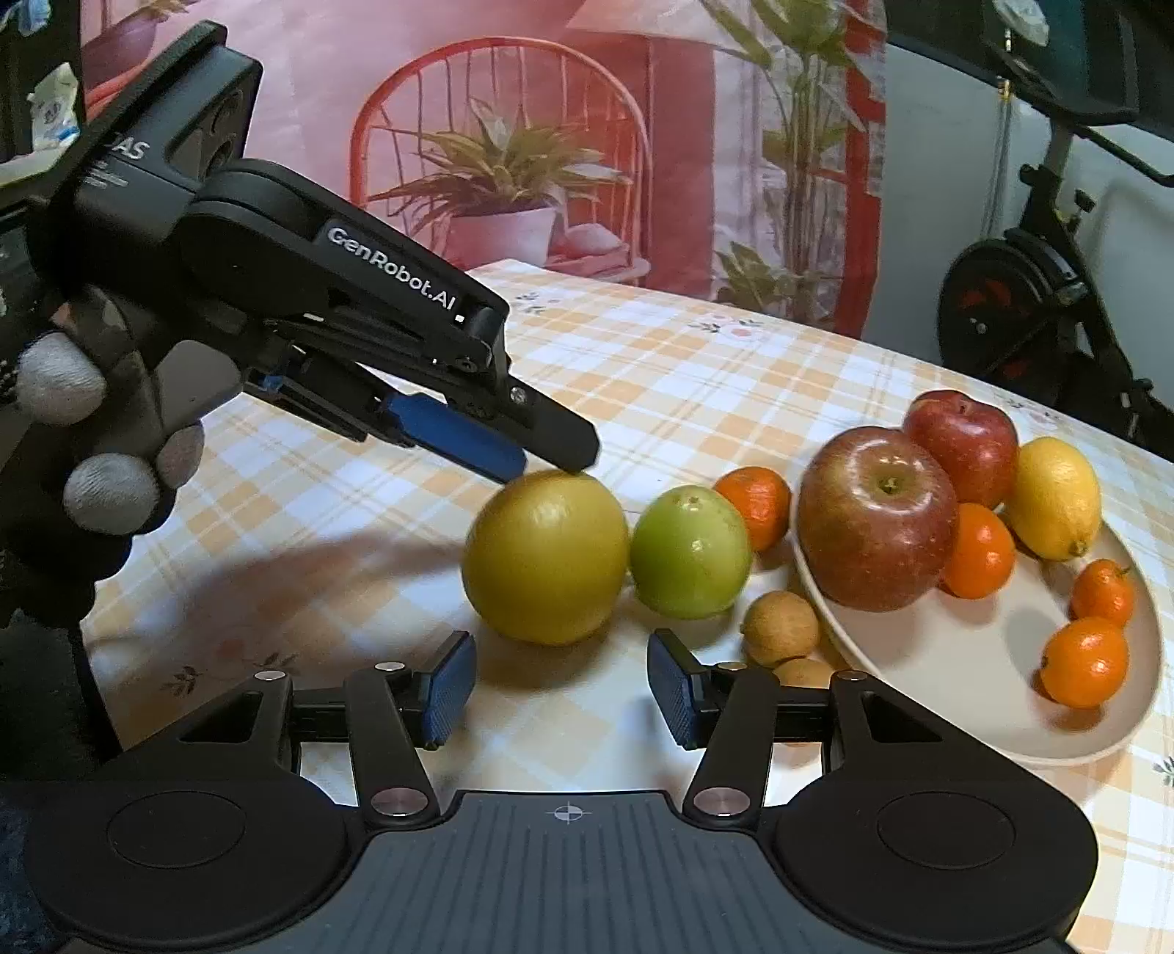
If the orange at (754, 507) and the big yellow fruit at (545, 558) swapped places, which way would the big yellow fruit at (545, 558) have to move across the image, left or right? Right
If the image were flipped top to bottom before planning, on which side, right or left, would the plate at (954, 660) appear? Right
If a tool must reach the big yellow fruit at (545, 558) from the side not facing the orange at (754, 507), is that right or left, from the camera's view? Left
